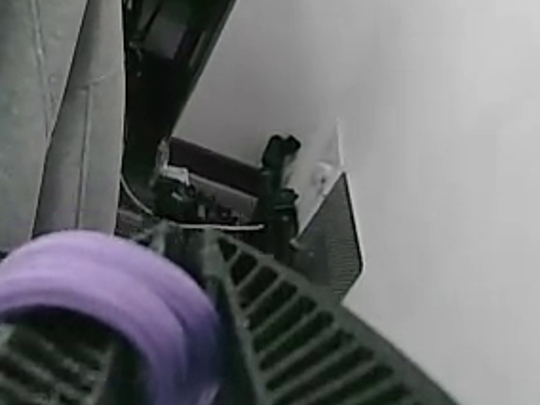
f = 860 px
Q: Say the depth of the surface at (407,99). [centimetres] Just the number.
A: 142.7
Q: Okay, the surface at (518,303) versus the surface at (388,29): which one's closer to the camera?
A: surface at (518,303)
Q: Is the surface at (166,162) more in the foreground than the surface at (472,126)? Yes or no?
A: no
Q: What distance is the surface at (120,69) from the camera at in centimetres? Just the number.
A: 71.5
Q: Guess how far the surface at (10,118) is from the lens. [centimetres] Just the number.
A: 66.8
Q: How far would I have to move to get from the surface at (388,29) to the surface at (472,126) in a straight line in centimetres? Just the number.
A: 51.4
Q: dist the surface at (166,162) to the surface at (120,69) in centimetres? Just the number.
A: 116.2
